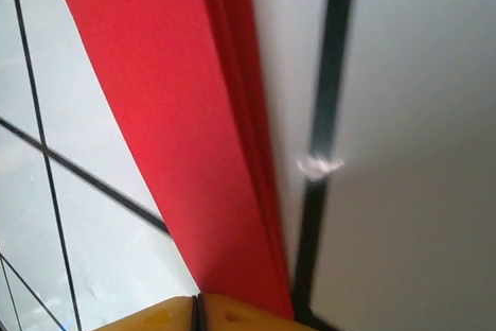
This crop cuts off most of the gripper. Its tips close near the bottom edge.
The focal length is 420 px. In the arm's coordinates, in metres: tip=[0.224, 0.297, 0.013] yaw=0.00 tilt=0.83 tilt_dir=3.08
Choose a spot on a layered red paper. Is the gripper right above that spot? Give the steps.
Layered red paper: at (171, 62)
Where the gripper would land: (215, 307)
Gap right in the picture ≈ -0.005 m
Gap up in the picture ≈ 0.055 m
Picture right, in the arm's axes = (cos(yaw), sin(yaw)) = (cos(0.00), sin(0.00)) = (1.000, 0.000)
Picture up, in the arm's axes = (-sin(yaw), cos(yaw)) = (0.000, 1.000)
Move = gap right · picture right + gap up · picture up = -0.005 · (1.000, 0.000) + 0.055 · (0.000, 1.000) = (-0.005, 0.055) m
New position = tip + move = (0.224, 0.297) + (-0.005, 0.055) = (0.219, 0.352) m
Length of the move = √((-0.005)² + 0.055²) = 0.055 m
Lined up (within 0.02 m)? 0.055 ≥ 0.02, so no
